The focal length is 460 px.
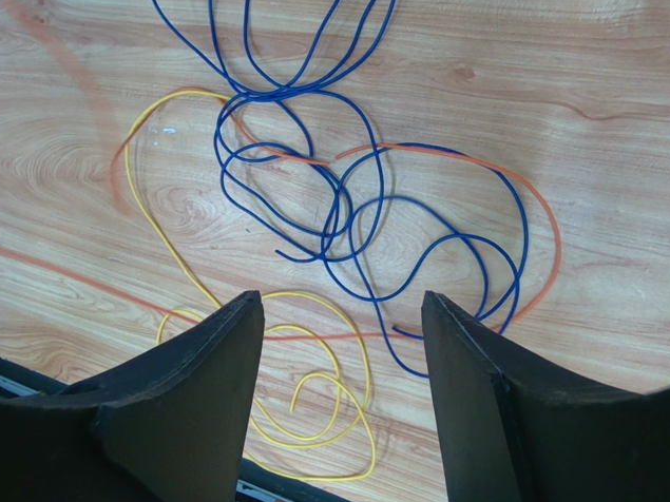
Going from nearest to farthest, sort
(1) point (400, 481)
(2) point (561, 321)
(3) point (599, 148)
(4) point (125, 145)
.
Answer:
(3) point (599, 148)
(2) point (561, 321)
(1) point (400, 481)
(4) point (125, 145)

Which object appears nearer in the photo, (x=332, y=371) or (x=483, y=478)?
(x=483, y=478)

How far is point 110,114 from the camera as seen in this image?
0.963 feet

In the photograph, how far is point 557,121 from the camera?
0.665 ft

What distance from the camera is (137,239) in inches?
12.13

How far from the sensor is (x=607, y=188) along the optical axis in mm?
201

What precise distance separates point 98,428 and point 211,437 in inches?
1.78

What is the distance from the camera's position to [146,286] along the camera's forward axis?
0.314 meters

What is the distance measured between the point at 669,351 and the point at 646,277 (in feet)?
0.121

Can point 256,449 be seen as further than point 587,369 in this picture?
Yes

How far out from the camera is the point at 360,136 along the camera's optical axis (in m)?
0.237

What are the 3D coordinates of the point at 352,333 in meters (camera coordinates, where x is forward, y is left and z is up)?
(0.263, -0.011, -0.048)

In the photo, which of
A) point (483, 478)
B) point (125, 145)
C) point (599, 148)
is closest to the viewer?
point (483, 478)

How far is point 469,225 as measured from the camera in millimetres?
227

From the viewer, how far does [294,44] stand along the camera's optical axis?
0.785 ft

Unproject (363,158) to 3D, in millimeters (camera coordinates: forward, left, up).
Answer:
(239, -15, 49)

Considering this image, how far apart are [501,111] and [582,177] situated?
4.8cm

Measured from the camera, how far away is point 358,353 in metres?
0.265

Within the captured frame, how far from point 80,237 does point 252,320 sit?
25.4 centimetres

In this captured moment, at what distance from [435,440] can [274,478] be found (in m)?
0.124

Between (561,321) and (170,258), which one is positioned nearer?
(561,321)

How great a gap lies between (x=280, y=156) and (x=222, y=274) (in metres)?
0.086

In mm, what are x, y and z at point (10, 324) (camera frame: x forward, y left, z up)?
(378, 269, -61)
